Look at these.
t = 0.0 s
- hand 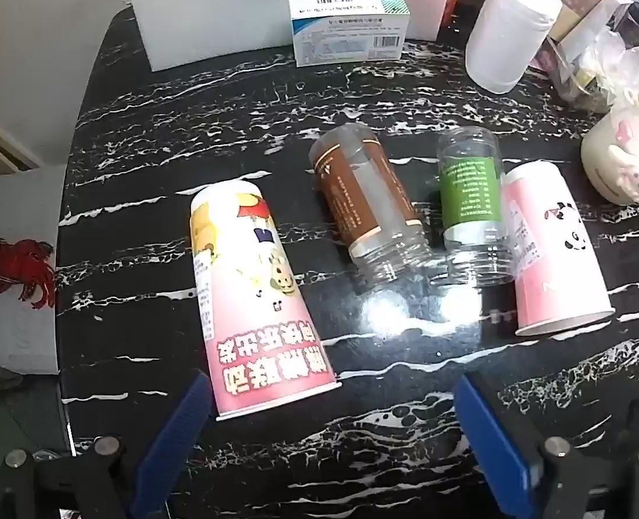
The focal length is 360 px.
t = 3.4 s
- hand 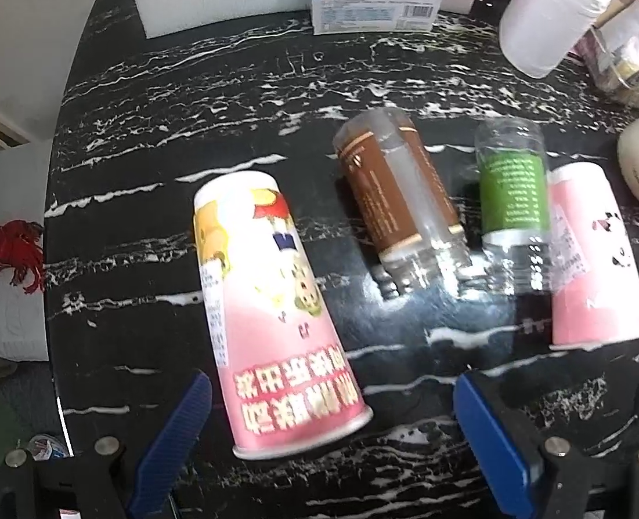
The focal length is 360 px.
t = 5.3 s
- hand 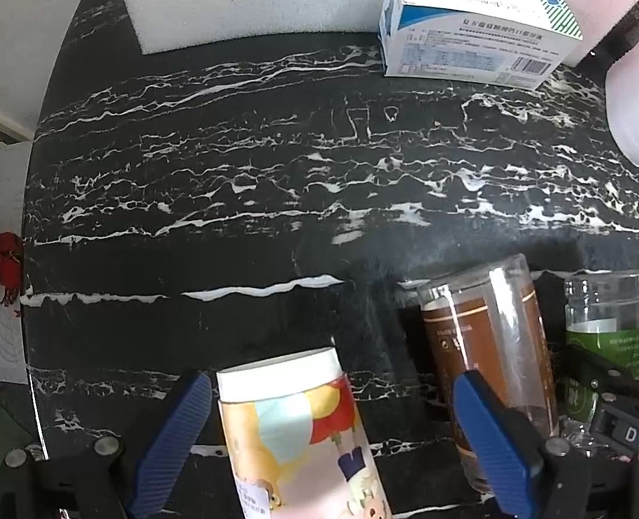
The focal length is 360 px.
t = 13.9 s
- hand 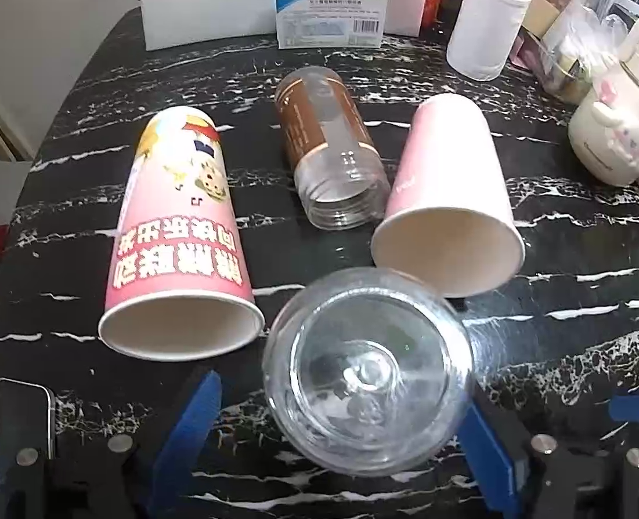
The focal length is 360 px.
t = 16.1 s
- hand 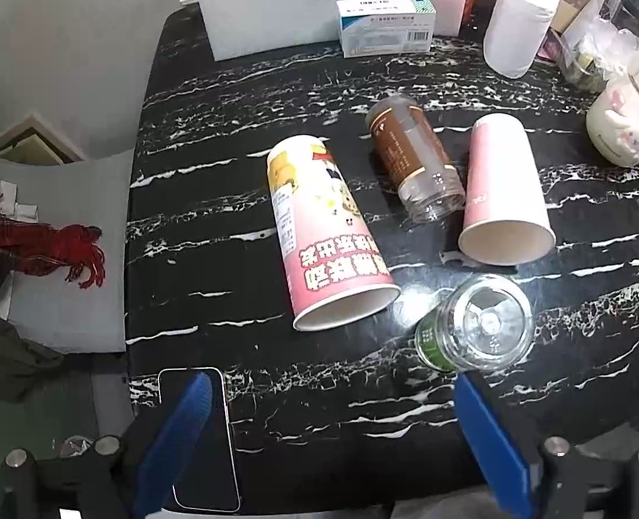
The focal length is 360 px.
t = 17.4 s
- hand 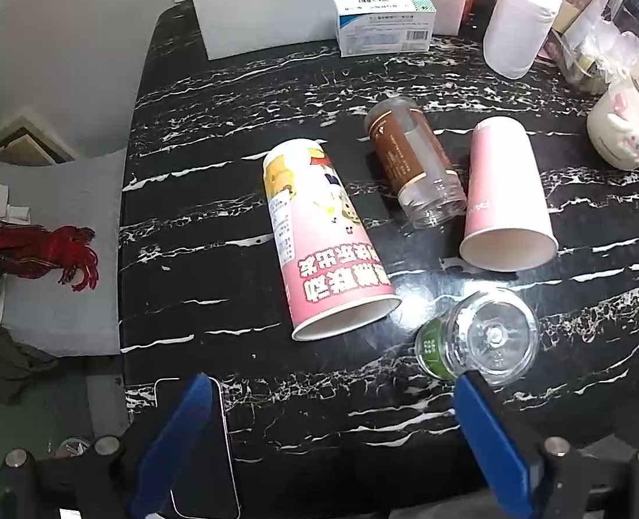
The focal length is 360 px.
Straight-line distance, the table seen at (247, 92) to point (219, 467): 428 mm.
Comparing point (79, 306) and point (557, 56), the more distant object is point (79, 306).
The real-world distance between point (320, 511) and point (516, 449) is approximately 286 mm.
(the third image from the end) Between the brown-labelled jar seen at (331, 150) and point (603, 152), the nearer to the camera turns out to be the brown-labelled jar seen at (331, 150).
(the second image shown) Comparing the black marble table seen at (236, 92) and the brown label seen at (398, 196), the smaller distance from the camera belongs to the brown label.
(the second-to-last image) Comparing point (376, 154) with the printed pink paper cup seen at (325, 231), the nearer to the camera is the printed pink paper cup seen at (325, 231).
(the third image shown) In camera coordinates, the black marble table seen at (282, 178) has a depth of 213 mm.
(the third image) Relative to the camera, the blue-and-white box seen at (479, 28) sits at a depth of 159 mm.
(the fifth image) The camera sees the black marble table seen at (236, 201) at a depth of 378 mm.
